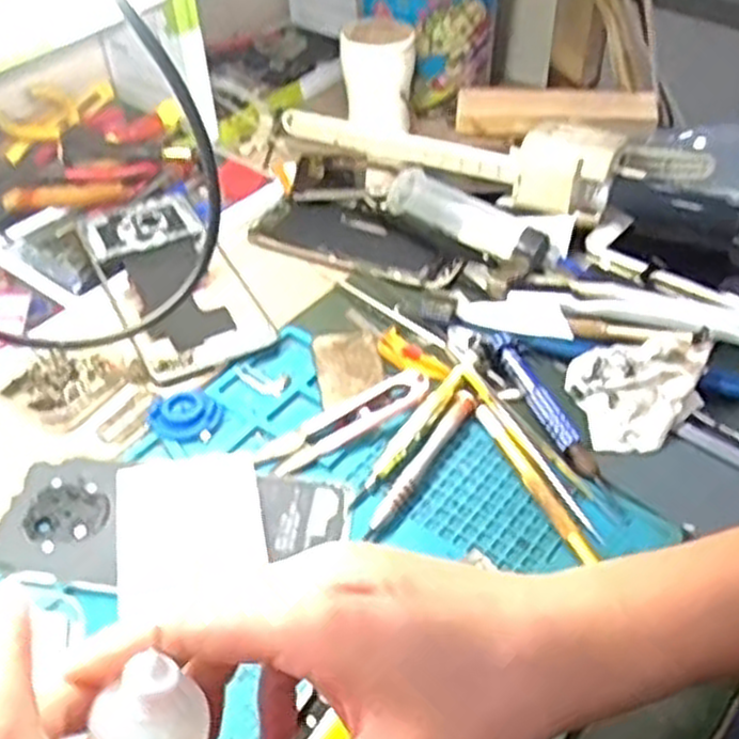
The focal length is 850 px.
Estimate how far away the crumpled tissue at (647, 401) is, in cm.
45.9
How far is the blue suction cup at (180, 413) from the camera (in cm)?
44.6
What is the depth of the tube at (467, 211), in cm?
55.3
